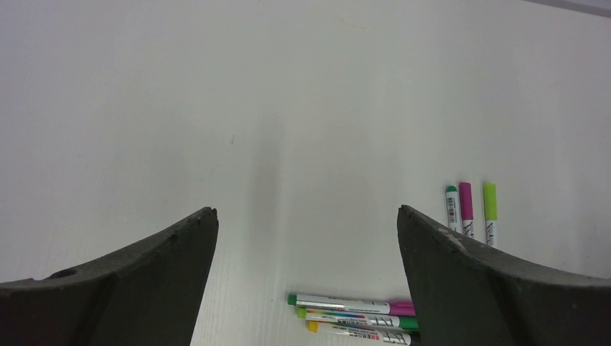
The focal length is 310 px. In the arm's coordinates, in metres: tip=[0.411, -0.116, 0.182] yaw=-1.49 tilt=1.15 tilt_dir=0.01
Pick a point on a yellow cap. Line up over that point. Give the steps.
Yellow cap: pixel (313, 324)
Where the gripper would land: (282, 236)
Gap right in the picture ≈ 0.029 m
Gap up in the picture ≈ -0.081 m
Picture right, in the arm's axes = (cos(yaw), sin(yaw)) = (cos(-1.49), sin(-1.49)) = (0.081, -0.997)
Picture up, in the arm's axes = (-sin(yaw), cos(yaw)) = (0.997, 0.081)
Move = gap right · picture right + gap up · picture up = 0.029 · (0.081, -0.997) + (-0.081) · (0.997, 0.081) = (-0.078, -0.035) m
Target = tip + move = (0.411, -0.116) + (-0.078, -0.035) = (0.333, -0.151) m
Distance to move = √((-0.078)² + (-0.035)²) = 0.085 m
Lined up already (within 0.02 m)? 0.085 ≥ 0.02, so no
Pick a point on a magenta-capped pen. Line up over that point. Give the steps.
Magenta-capped pen: pixel (463, 187)
Where the gripper would land: (282, 236)
Gap right in the picture ≈ 0.199 m
Gap up in the picture ≈ 0.054 m
Picture right, in the arm's axes = (cos(yaw), sin(yaw)) = (cos(-1.49), sin(-1.49)) = (0.081, -0.997)
Picture up, in the arm's axes = (-sin(yaw), cos(yaw)) = (0.997, 0.081)
Move = gap right · picture right + gap up · picture up = 0.199 · (0.081, -0.997) + 0.054 · (0.997, 0.081) = (0.070, -0.194) m
Target = tip + move = (0.411, -0.116) + (0.070, -0.194) = (0.481, -0.310) m
Distance to move = √(0.070² + (-0.194)²) = 0.206 m
Lined up already (within 0.02 m)? 0.206 ≥ 0.02, so no
